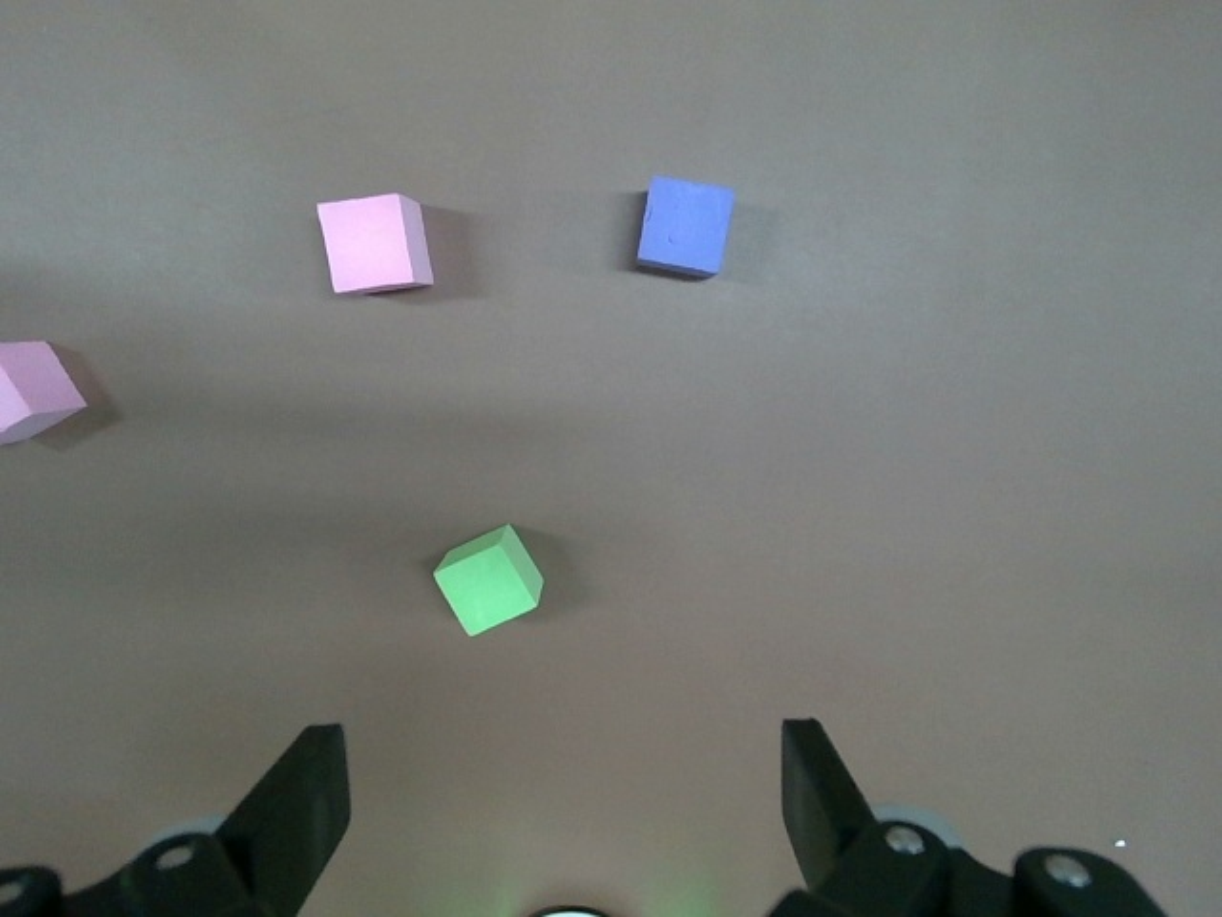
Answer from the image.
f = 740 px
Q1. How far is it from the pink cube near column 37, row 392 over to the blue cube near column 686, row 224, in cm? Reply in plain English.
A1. From the pink cube near column 37, row 392 to the blue cube near column 686, row 224 it is 49.9 cm.

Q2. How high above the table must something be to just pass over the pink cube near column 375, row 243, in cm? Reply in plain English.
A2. Measured up from the table, the highest point of the pink cube near column 375, row 243 is at 6.9 cm.

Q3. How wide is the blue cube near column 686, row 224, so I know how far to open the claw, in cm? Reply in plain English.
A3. A gripper closing on the blue cube near column 686, row 224 needs an opening of about 5.8 cm.

